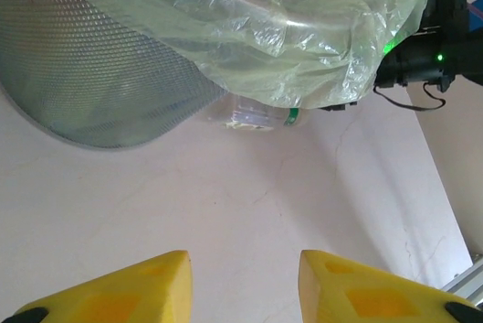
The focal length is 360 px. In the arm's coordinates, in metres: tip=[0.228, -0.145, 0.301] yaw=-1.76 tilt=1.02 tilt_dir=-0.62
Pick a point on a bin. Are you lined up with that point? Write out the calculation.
Bin: pixel (74, 53)
Spot straight below the gripper: (61, 292)
Error right in the picture ≈ -0.043 m, after correcting for the viewing angle (in raw pixels, the point is right of the landing spot)
Error up in the picture ≈ 0.125 m
Picture right, in the arm's axes = (cos(yaw), sin(yaw)) = (cos(-1.76), sin(-1.76)) = (-0.188, -0.982)
Picture up, in the arm's axes = (-sin(yaw), cos(yaw)) = (0.982, -0.188)
Move = error right * picture right + error up * picture up = -0.043 * (-0.188, -0.982) + 0.125 * (0.982, -0.188) = (0.131, 0.019) m
Goal = tip + move = (0.228, -0.145) + (0.131, 0.019) = (0.359, -0.126) m
Distance to move = sqrt(0.131^2 + 0.019^2) = 0.132 m
Lined up (within 0.02 m)? 0.132 >= 0.02, so no
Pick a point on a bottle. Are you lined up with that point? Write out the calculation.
Bottle: pixel (252, 113)
Spot straight below the gripper: (61, 292)
Error right in the picture ≈ 0.192 m
Error up in the picture ≈ 0.223 m
Picture right, in the arm's axes = (cos(yaw), sin(yaw)) = (cos(-1.76), sin(-1.76)) = (-0.188, -0.982)
Picture up, in the arm's axes = (-sin(yaw), cos(yaw)) = (0.982, -0.188)
Move = error right * picture right + error up * picture up = 0.192 * (-0.188, -0.982) + 0.223 * (0.982, -0.188) = (0.183, -0.230) m
Goal = tip + move = (0.228, -0.145) + (0.183, -0.230) = (0.411, -0.375) m
Distance to move = sqrt(0.183^2 + (-0.230)^2) = 0.294 m
Lined up (within 0.02 m)? 0.294 >= 0.02, so no
